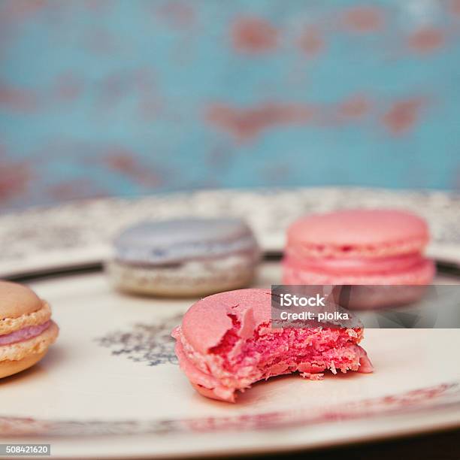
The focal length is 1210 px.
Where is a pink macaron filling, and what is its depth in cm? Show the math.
Position in the image: (358, 263)
Endpoints: (285, 263), (422, 263)
Size in the image = 422 - 285 = 137 px
Real size ≈ 4.0 cm
Depth = focal length * real size / size in the image = 1210 * 4.0 / 137 = 35.3 cm
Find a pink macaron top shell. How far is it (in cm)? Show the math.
Position in the image: (357, 234)
Endpoints: (288, 237), (428, 230)
Size in the image = sqrt((428 - 288)^2 + (237 - 230)^2) = 140 px
Real size ≈ 4.1 cm
Depth = focal length * real size / size in the image = 1210 * 4.1 / 140 = 35.4 cm
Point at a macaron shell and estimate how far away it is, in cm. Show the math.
Position in the image: (364, 278)
Endpoints: (282, 276), (433, 275)
Size in the image = sqrt((433 - 282)^2 + (276 - 275)^2) = 151 px
Real size ≈ 4.4 cm
Depth = focal length * real size / size in the image = 1210 * 4.4 / 151 = 35.3 cm
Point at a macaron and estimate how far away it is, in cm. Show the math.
Position in the image: (255, 346)
Endpoints: (172, 335), (364, 352)
Size in the image = sqrt((364 - 172)^2 + (352 - 335)^2) = 193 px
Real size ≈ 4.6 cm
Depth = focal length * real size / size in the image = 1210 * 4.6 / 193 = 28.8 cm
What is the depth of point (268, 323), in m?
0.29
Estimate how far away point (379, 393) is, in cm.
28.6
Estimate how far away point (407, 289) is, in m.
0.35
